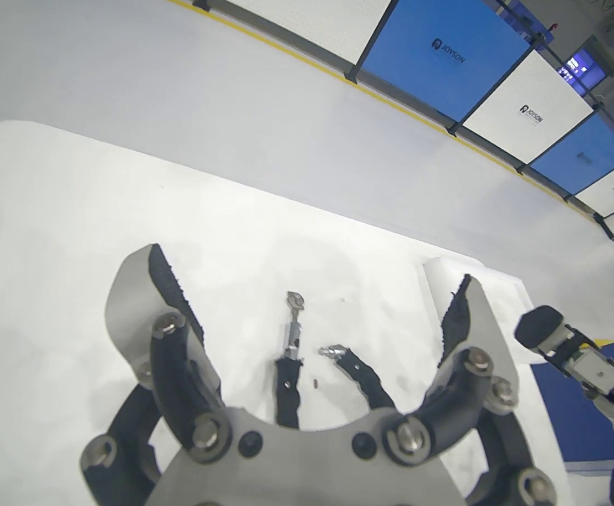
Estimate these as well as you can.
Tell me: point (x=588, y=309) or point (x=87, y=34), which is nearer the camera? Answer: Point (x=87, y=34).
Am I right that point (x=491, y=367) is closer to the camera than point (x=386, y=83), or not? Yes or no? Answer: Yes.
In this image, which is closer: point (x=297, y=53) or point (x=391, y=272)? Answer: Point (x=391, y=272).
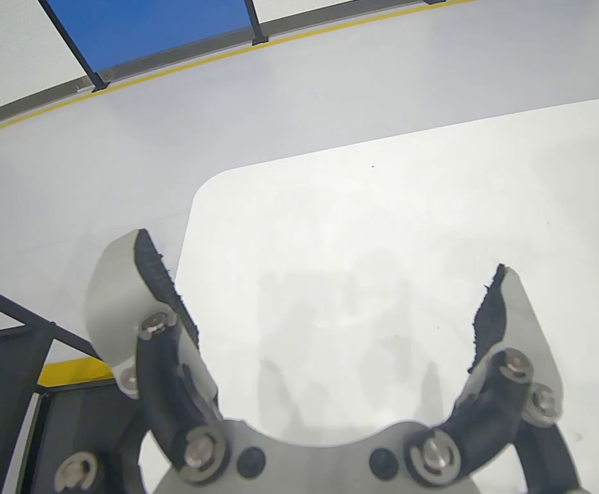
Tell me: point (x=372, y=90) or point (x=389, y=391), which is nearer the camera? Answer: Point (x=389, y=391).
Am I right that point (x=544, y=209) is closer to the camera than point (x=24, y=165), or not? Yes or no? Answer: Yes.
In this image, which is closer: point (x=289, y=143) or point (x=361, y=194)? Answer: Point (x=361, y=194).
